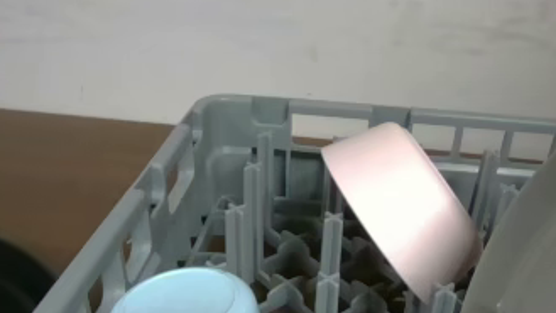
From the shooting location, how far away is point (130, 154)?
0.572 metres

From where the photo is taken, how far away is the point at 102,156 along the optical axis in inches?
22.30

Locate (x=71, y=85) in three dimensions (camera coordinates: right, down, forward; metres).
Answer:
(-0.231, -0.079, 0.650)

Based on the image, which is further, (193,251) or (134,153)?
(134,153)

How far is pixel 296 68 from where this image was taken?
595mm

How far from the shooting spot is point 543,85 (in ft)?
1.817

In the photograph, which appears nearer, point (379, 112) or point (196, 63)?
point (379, 112)

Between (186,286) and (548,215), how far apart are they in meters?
0.172

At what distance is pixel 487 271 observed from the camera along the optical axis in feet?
0.890

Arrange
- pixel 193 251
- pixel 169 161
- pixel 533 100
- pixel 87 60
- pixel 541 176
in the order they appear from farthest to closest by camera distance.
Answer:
pixel 87 60, pixel 533 100, pixel 193 251, pixel 169 161, pixel 541 176

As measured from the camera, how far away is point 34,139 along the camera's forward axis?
60.1cm

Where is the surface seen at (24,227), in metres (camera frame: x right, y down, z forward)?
(-0.201, 0.057, 0.450)

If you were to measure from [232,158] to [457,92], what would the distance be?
0.269 metres

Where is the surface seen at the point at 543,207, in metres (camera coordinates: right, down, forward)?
(0.129, 0.024, 0.255)

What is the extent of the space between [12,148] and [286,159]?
31.2 cm

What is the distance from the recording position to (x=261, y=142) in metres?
0.415

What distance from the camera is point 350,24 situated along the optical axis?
56.5 centimetres

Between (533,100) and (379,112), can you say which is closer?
(379,112)

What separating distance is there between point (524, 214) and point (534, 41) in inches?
13.44

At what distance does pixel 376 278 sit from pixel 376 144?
0.370 feet

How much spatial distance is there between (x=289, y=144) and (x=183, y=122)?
8.9 cm

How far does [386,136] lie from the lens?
1.032ft

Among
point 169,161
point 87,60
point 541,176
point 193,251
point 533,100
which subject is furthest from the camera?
point 87,60
